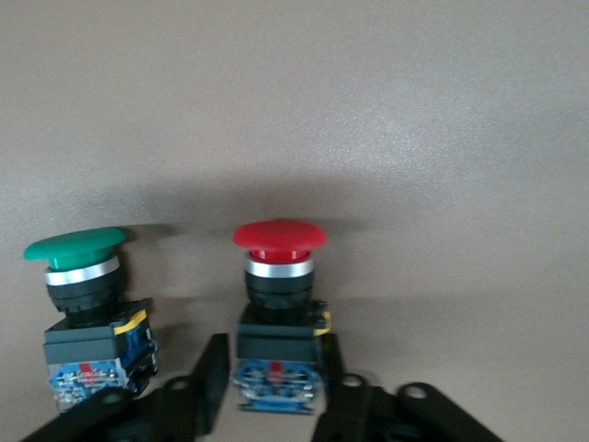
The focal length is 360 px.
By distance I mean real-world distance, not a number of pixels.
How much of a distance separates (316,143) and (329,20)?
53 millimetres

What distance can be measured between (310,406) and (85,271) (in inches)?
4.44

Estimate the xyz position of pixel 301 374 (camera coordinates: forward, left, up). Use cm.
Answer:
(14.8, -0.2, -6.3)

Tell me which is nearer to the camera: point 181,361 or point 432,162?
point 432,162

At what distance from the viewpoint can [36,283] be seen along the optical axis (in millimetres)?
180

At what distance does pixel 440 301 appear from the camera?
0.552 feet

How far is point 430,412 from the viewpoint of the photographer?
0.098m

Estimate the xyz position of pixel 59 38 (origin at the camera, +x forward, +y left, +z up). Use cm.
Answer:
(16.3, 11.0, 8.5)

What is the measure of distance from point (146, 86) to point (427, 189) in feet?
0.452

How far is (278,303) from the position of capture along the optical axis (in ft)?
0.483

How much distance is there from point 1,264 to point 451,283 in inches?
8.82

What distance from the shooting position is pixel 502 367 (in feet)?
0.559

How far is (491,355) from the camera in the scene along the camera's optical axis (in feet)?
0.557

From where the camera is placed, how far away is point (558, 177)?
0.158m

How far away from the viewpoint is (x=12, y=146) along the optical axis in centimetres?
17.2

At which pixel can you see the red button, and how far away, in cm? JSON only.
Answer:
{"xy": [278, 238], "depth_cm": 14.4}

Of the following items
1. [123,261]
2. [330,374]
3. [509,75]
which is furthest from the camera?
[123,261]

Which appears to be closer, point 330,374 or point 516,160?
point 330,374
